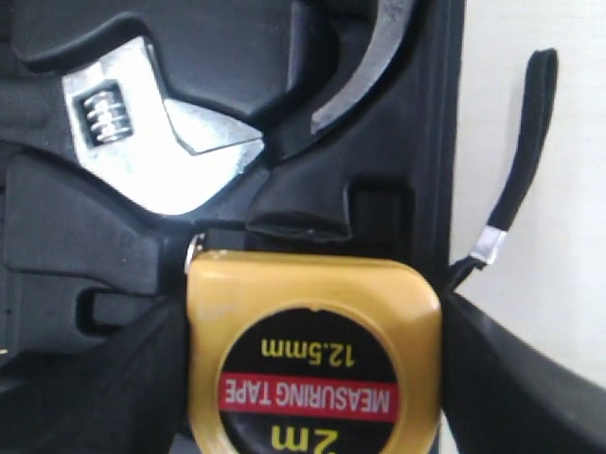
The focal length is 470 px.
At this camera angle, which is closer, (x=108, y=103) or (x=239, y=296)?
(x=239, y=296)

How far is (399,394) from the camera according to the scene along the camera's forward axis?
7.0cm

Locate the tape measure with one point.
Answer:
[312, 370]

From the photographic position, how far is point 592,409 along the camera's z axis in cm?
7.0

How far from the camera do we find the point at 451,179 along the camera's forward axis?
127mm

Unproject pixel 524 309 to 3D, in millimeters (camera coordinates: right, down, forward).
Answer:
(72, 33, 152)

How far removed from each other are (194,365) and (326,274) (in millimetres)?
36

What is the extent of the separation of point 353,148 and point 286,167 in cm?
1.9

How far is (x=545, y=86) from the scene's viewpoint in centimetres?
15.0

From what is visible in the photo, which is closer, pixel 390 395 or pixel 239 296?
pixel 390 395

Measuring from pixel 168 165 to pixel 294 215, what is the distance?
0.04 metres

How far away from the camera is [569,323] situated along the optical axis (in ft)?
0.49

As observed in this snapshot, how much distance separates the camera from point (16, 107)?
0.13 meters

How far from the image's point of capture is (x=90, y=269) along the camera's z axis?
0.13 m

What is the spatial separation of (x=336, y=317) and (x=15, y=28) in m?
0.12

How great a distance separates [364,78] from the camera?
0.417 feet

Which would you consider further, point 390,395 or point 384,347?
point 384,347

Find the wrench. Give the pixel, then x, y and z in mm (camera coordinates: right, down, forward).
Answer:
(190,137), at (-31, -20, 130)

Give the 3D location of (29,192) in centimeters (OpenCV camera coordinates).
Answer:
(-7.5, -0.4, 13.1)
